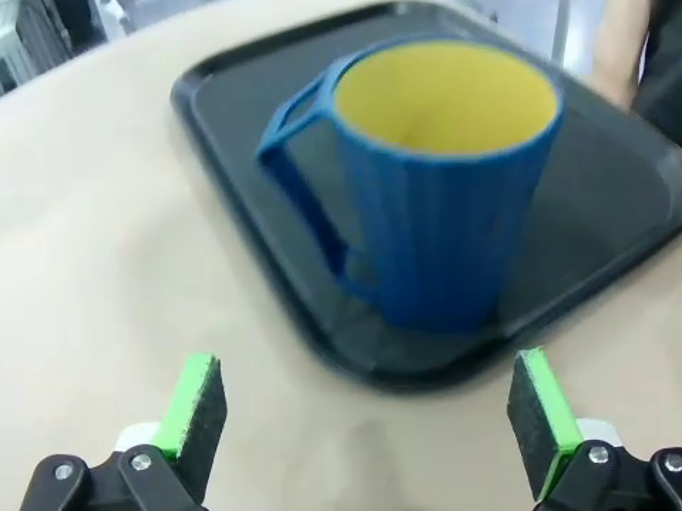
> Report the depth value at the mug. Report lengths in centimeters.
About 15.5 cm.
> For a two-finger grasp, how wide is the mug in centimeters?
About 9.9 cm.
